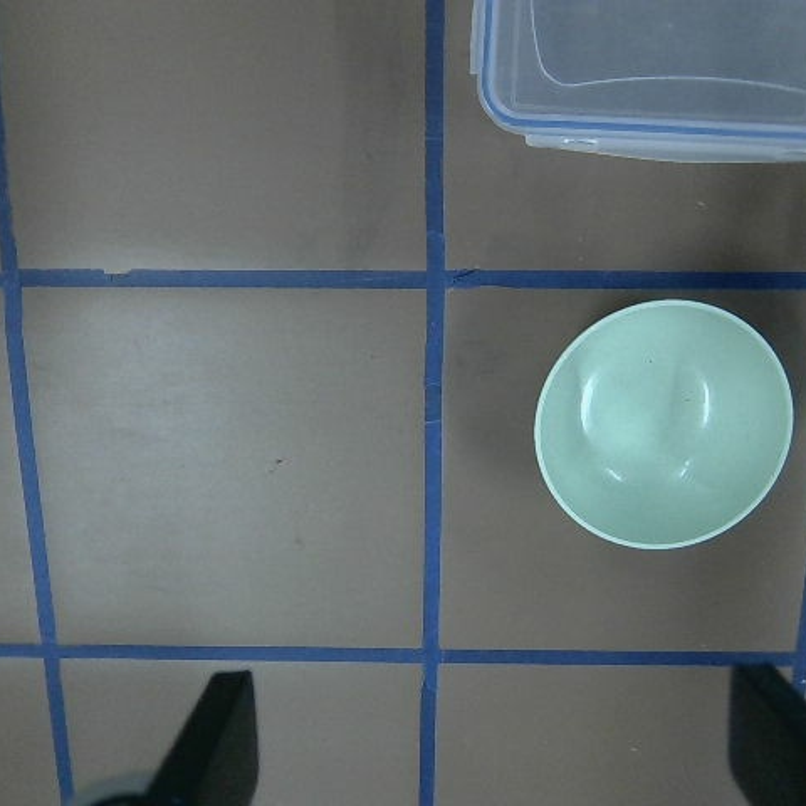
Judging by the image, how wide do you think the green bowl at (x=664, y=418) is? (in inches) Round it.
~5 in

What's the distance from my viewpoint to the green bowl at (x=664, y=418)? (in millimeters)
~457 mm

